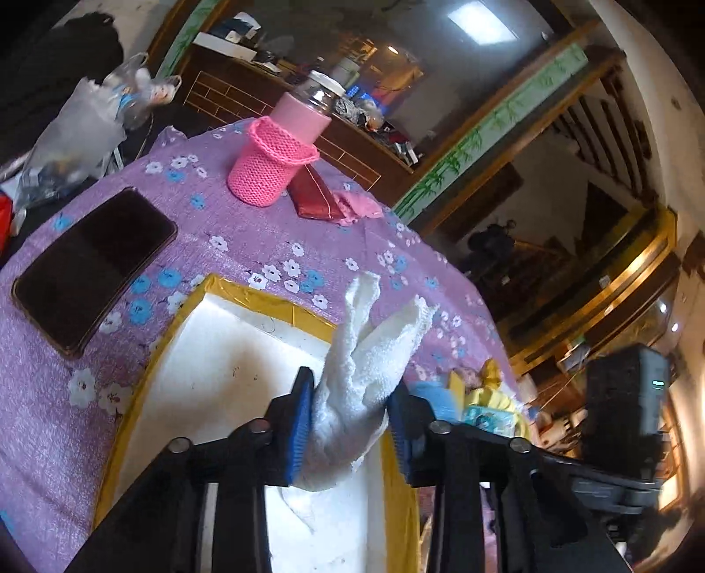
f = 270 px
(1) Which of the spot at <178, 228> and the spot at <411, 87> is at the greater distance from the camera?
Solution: The spot at <411, 87>
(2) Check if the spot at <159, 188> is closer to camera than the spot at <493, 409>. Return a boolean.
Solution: True
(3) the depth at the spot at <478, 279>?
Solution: About 315.3cm
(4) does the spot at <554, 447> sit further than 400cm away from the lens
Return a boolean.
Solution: False
